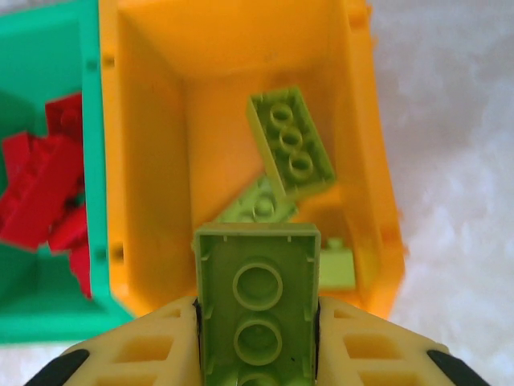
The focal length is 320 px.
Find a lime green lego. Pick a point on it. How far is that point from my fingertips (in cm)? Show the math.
Where the fingertips would meet: pixel (259, 315), depth ≈ 9.3 cm
Lime green lego: pixel (258, 268), depth ≈ 8.0 cm
Forward = object depth - fingertip depth = 8.0 - 9.3 = -1.3 cm
Right of the fingertips ≈ 0.0 cm
Down from the fingertips ≈ -1.7 cm
Total distance = sqrt(forward^2 + right^2 + down^2) = sqrt((-1.3)^2 + 0.0^2 + (-1.7)^2) = 2.1 cm
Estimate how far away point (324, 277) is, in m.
0.165
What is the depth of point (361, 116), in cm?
12.7
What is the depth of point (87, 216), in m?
0.142
